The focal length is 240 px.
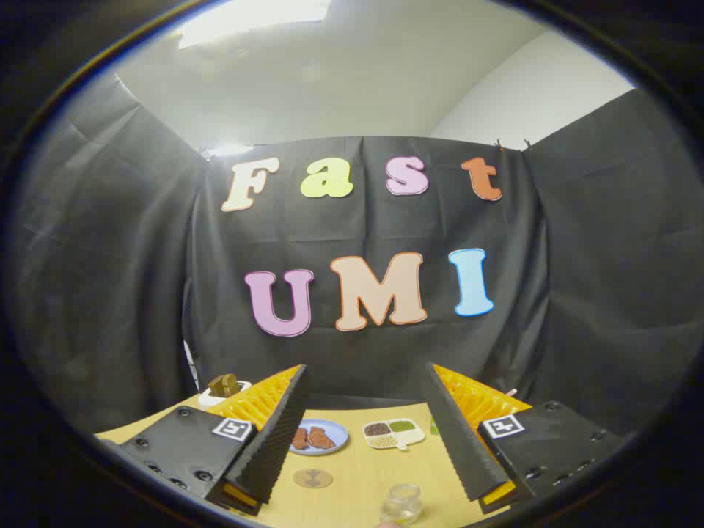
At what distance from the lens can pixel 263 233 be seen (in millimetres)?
1002

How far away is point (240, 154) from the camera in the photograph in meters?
1.145

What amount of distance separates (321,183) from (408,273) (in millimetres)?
592

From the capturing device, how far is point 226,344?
35.95 inches

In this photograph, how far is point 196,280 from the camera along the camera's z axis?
0.975 m

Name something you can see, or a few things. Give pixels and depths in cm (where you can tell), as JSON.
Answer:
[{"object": "blue plate", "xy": [339, 434], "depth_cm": 50.8}, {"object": "white bowl", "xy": [224, 391], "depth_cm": 51.3}, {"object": "light wooden table", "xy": [352, 468]}, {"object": "small clear glass cup", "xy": [402, 503]}, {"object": "round transparent coaster", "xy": [312, 478]}]

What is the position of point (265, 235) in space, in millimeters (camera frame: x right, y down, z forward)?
(-378, -143, 999)

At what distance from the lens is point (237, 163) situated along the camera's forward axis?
112.4 cm

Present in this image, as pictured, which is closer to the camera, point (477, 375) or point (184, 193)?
point (477, 375)

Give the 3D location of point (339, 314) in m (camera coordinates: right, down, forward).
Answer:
(-0.051, 0.220, 0.904)

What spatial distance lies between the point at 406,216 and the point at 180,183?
1206 mm

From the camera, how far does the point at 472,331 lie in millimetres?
805

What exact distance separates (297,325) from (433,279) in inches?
22.60

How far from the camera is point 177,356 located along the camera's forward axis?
32.67 inches

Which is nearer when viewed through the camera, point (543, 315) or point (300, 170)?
point (543, 315)

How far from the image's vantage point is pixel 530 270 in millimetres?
812

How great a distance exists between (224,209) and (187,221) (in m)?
0.238

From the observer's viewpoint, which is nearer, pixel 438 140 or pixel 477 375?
pixel 477 375
